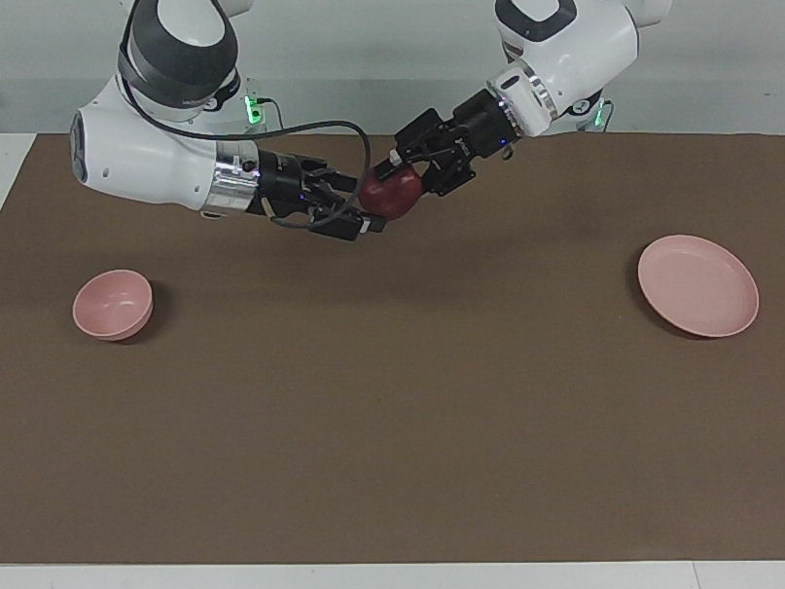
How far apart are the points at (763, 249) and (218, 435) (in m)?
0.987
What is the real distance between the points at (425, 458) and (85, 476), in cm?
47.9
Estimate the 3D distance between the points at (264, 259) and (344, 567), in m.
0.507
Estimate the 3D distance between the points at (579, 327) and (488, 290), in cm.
15.8
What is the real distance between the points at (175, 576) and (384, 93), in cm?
154.4
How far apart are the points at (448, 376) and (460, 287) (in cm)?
16.7
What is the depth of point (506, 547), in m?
0.788
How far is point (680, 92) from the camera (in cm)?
199.6
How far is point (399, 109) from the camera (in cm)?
203.5
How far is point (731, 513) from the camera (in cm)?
81.8
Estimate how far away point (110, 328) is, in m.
0.965
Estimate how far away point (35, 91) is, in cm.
192.8
